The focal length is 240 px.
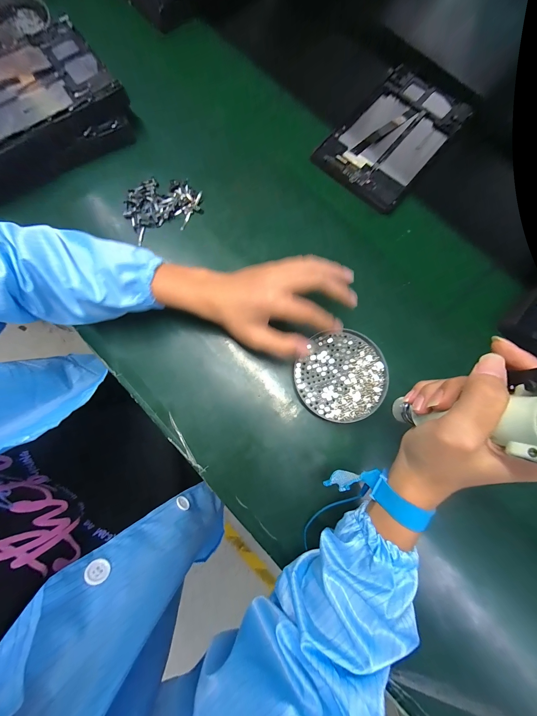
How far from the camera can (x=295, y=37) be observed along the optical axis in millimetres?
799

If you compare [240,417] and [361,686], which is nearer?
[361,686]

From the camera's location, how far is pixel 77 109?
0.324 metres

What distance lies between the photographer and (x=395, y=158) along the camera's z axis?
1.236 feet

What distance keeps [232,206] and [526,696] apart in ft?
2.613

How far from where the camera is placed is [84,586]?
0.664ft

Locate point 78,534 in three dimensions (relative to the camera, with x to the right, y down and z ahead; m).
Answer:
(-0.184, 0.170, 0.233)

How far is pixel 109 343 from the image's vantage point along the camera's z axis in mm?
322

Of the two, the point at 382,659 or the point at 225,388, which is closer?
the point at 382,659

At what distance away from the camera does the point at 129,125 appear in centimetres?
36.5

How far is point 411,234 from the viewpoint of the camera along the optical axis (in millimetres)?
370

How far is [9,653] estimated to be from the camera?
14.5 cm

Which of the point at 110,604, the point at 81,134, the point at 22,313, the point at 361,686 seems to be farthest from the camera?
the point at 81,134

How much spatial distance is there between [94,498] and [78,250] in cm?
31.8

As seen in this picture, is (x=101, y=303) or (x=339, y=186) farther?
(x=339, y=186)

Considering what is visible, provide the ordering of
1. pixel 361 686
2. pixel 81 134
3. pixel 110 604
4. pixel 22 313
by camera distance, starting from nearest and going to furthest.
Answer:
pixel 361 686 → pixel 110 604 → pixel 22 313 → pixel 81 134

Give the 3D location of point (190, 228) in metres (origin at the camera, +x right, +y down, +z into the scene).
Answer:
(-0.116, -0.192, 0.358)

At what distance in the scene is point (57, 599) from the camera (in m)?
0.184

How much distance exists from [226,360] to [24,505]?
0.224 m

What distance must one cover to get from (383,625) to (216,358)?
29.4 centimetres

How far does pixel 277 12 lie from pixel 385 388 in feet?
3.748

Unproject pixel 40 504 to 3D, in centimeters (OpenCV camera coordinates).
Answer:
(-20.3, 13.1, 21.5)

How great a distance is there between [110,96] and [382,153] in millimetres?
400
